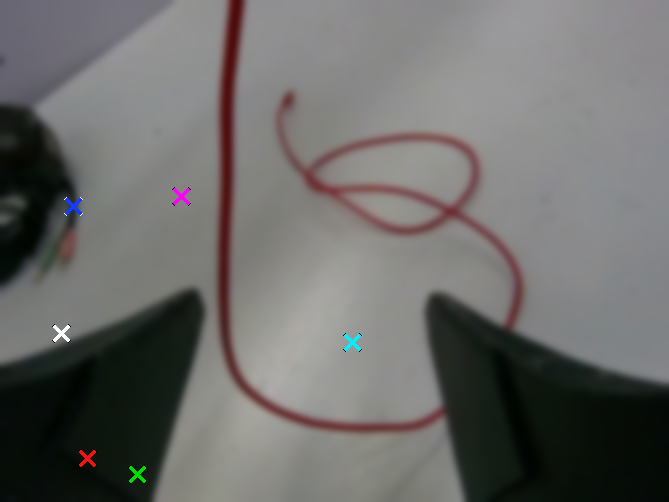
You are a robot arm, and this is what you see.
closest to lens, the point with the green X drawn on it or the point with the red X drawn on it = The point with the red X drawn on it.
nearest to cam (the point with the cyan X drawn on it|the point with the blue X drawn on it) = The point with the cyan X drawn on it.
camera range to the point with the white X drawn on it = 12.4in.
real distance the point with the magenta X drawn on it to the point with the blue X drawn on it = 4.5in.
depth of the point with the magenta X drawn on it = 14.7in.
